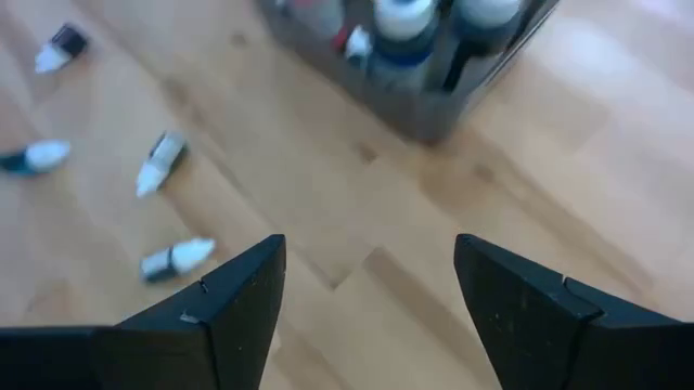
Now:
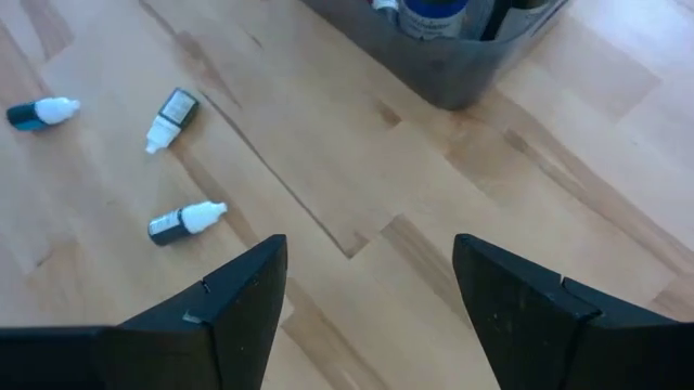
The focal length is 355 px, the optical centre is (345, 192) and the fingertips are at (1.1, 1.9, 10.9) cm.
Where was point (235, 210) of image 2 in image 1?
[222, 247]
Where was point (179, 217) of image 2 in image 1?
[170, 254]
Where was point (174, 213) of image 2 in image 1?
[164, 252]
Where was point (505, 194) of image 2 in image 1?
[477, 223]
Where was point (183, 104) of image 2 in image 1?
[172, 147]
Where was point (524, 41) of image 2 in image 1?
[480, 90]
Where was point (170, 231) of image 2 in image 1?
[161, 268]
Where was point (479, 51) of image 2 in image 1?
[440, 101]
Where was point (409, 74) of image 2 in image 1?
[382, 114]
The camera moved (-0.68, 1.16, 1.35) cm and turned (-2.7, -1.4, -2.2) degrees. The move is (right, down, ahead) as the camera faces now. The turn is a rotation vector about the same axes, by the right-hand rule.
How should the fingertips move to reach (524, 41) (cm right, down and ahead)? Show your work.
Match in image 1: (480, 90)
Lens distortion: small
With the camera's turn undone = (480, 90) rotated by (2.7, 1.4, 2.2) degrees = (496, 76)
Parallax in y = 76 - 41 = 35 px
Pixels from centre = 76 - 192 = -116 px
Depth = (focal length * move down - pixels from centre * move ahead) / parallax = (355 * 1.16 - (-116) * 1.35) / 35 = (411.8 - (-156.6)) / 35 = 568.4 / 35 = 16.2 cm
Right of the camera = (x - centre x) * depth / focal length = (524 - 345) * 16.2 / 355 = 8.2 cm
Down from the camera = (y - centre y) * depth / focal length = (41 - 192) * 16.2 / 355 = -6.9 cm
Offset = (right, down, depth) - fingertips = (8.2, -6.9, 16.2) - (1.1, 1.9, 10.9) = (7.1, -8.8, 5.3) cm
Is that point where the fingertips would close? no
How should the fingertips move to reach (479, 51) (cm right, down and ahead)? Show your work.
Match in image 1: (440, 101)
Lens distortion: small
With the camera's turn undone = (440, 101) rotated by (2.7, 1.4, 2.2) degrees = (455, 86)
Parallax in y = 86 - 51 = 35 px
Pixels from centre = 86 - 192 = -106 px
Depth = (focal length * move down - pixels from centre * move ahead) / parallax = (355 * 1.16 - (-106) * 1.35) / 35 = (411.8 - (-143.1)) / 35 = 554.9 / 35 = 15.9 cm
Right of the camera = (x - centre x) * depth / focal length = (479 - 345) * 15.9 / 355 = 6.0 cm
Down from the camera = (y - centre y) * depth / focal length = (51 - 192) * 15.9 / 355 = -6.3 cm
Offset = (right, down, depth) - fingertips = (6.0, -6.3, 15.9) - (1.1, 1.9, 10.9) = (4.9, -8.2, 5.0) cm
Is that point where the fingertips would close? no
